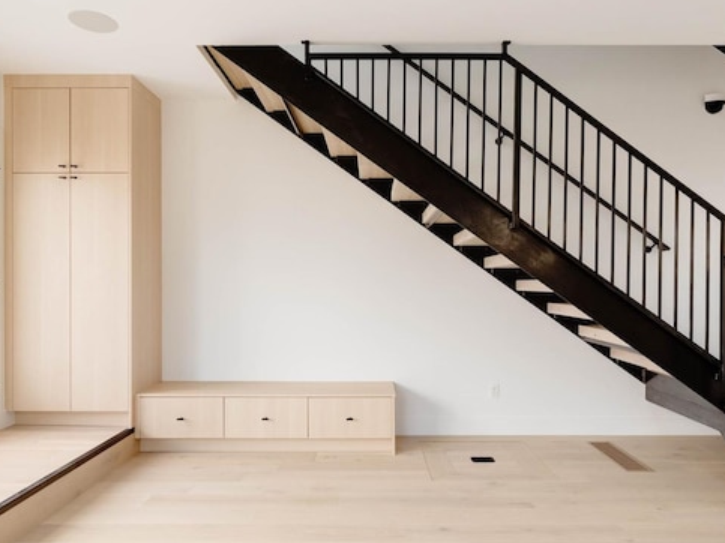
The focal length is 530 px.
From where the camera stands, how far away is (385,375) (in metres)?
4.55

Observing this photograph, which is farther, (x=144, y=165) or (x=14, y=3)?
(x=144, y=165)

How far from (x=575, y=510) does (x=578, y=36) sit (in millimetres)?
2950

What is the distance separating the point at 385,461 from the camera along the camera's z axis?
12.9 ft

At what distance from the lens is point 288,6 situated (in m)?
3.06

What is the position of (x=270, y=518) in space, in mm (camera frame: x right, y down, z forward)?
(-517, 1403, 2972)

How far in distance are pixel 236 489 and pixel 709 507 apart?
291 cm

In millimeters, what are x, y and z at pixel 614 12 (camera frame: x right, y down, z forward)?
(1473, -1508, 3068)

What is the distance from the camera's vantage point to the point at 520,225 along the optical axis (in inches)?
128

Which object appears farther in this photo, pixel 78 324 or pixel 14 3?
pixel 78 324

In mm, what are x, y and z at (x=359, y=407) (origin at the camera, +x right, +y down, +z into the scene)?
(-20, 1053, 4051)

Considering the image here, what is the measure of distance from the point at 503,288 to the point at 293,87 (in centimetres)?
238

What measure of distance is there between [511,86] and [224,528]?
404 cm

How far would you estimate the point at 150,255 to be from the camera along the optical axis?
14.6 ft

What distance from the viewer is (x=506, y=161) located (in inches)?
180

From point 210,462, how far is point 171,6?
119 inches

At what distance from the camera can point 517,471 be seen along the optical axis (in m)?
3.67

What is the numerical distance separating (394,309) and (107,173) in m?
2.50

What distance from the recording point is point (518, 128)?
327 centimetres

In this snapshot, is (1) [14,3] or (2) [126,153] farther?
(2) [126,153]

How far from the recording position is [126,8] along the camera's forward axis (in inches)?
122
